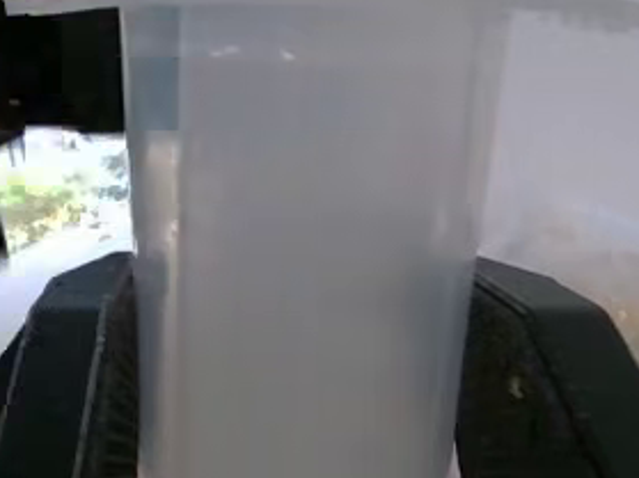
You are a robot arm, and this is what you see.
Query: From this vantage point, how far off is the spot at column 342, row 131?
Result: around 8.1cm
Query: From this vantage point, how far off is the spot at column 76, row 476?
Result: around 6.0cm
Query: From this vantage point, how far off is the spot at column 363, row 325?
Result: around 8.6cm
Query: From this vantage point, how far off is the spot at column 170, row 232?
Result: around 8.6cm
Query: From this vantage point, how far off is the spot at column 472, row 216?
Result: around 9.0cm
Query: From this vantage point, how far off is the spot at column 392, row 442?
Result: around 9.0cm
